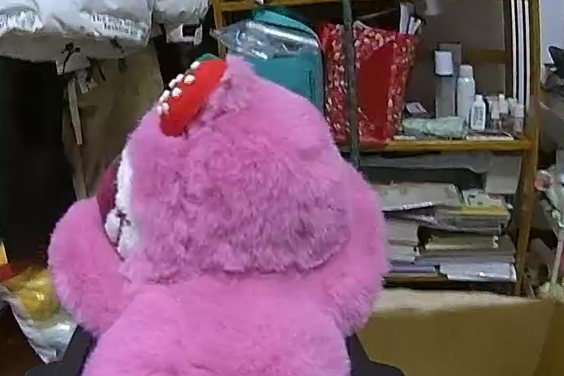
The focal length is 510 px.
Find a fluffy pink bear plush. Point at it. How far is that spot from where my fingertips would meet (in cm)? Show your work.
Where the fingertips would meet: pixel (213, 322), depth ≈ 13.1 cm
Fluffy pink bear plush: pixel (222, 328), depth ≈ 8.4 cm
Forward = object depth - fingertip depth = 8.4 - 13.1 = -4.7 cm
Right of the fingertips ≈ 0.2 cm
Down from the fingertips ≈ -1.1 cm
Total distance = √(forward² + right² + down²) = √((-4.7)² + 0.2² + (-1.1)²) = 4.8 cm
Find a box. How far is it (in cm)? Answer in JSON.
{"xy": [512, 361], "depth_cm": 33.5}
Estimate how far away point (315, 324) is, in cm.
8.7
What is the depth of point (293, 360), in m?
0.08
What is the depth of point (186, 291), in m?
0.09
